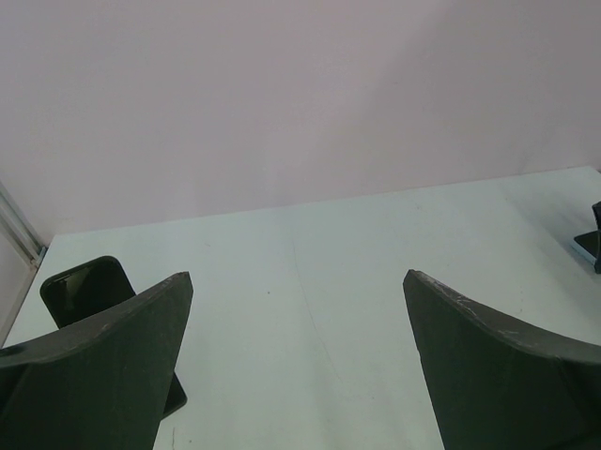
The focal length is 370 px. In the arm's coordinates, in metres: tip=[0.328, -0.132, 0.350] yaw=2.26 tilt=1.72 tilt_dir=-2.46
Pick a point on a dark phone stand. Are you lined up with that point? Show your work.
Dark phone stand: at (176, 397)
Going straight down, the gripper lands: below the picture
Error right in the picture ~ -0.161 m
Error up in the picture ~ 0.091 m
Picture right, in the arm's axes = (cos(yaw), sin(yaw)) = (cos(2.26), sin(2.26)) = (-0.636, 0.772)
Picture up, in the arm's axes = (-sin(yaw), cos(yaw)) = (-0.772, -0.636)
Move = error right * picture right + error up * picture up = -0.161 * (-0.636, 0.772) + 0.091 * (-0.772, -0.636) = (0.032, -0.182) m
Goal = tip + move = (0.328, -0.132) + (0.032, -0.182) = (0.360, -0.314) m
Length of the move = sqrt(0.032**2 + (-0.182)**2) = 0.185 m
Lined up (within 0.02 m)? 0.185 >= 0.02, so no
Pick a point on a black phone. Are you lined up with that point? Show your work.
Black phone: at (86, 290)
Going straight down, the gripper lands: below the picture
Error right in the picture ~ -0.222 m
Error up in the picture ~ 0.133 m
Picture right, in the arm's axes = (cos(yaw), sin(yaw)) = (cos(2.26), sin(2.26)) = (-0.636, 0.772)
Picture up, in the arm's axes = (-sin(yaw), cos(yaw)) = (-0.772, -0.636)
Move = error right * picture right + error up * picture up = -0.222 * (-0.636, 0.772) + 0.133 * (-0.772, -0.636) = (0.039, -0.256) m
Goal = tip + move = (0.328, -0.132) + (0.039, -0.256) = (0.367, -0.388) m
Length of the move = sqrt(0.039**2 + (-0.256)**2) = 0.259 m
Lined up (within 0.02 m)? 0.259 >= 0.02, so no
